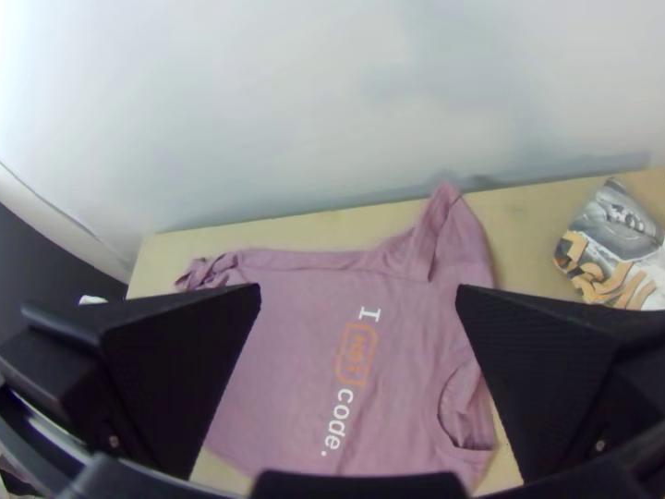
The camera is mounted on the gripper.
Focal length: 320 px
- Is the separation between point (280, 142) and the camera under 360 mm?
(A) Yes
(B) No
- (B) No
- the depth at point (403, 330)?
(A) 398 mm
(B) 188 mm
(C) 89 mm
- (A) 398 mm
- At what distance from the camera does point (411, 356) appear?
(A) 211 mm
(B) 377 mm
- (B) 377 mm
